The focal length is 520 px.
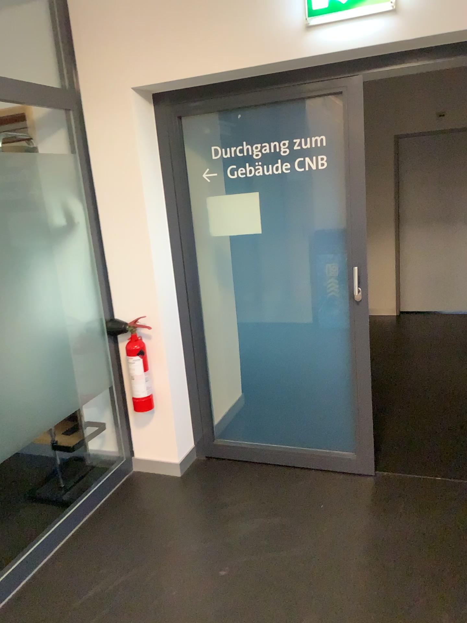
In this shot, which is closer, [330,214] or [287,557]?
[287,557]

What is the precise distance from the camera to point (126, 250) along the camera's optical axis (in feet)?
8.87

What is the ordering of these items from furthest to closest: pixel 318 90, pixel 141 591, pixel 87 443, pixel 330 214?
1. pixel 87 443
2. pixel 330 214
3. pixel 318 90
4. pixel 141 591

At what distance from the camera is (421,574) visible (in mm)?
2045

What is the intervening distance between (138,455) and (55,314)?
3.27ft

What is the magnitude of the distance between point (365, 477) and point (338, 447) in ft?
0.71

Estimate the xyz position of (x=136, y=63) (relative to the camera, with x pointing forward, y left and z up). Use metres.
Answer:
(2.43, 0.45, 1.13)

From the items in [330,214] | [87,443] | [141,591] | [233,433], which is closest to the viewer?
[141,591]

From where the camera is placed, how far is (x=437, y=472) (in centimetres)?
278

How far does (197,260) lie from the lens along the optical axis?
134 inches

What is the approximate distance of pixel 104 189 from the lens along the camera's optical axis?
2.65 metres

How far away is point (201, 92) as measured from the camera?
2553 mm

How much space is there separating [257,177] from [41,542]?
2007 millimetres

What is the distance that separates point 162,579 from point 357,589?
0.78 metres

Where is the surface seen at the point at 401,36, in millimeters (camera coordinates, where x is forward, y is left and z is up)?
(2039, -662, 1050)

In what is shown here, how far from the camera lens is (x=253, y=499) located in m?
2.66

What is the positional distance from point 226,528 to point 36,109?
2.35 metres

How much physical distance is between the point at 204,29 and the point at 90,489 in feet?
7.58

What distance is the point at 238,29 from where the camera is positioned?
2.24 m

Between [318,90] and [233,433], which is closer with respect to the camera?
[318,90]

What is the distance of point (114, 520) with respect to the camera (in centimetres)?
256

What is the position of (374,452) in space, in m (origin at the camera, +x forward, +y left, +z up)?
(3.03, -0.83, -0.86)

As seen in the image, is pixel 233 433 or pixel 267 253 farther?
pixel 233 433
